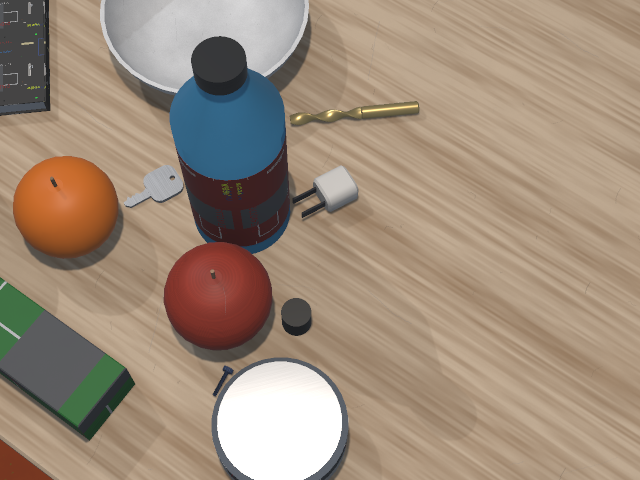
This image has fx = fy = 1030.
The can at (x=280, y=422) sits 636 millimeters from the camera.
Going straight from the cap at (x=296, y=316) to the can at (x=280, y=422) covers 77 millimeters.
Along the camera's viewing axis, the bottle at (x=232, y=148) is 593 millimeters out.
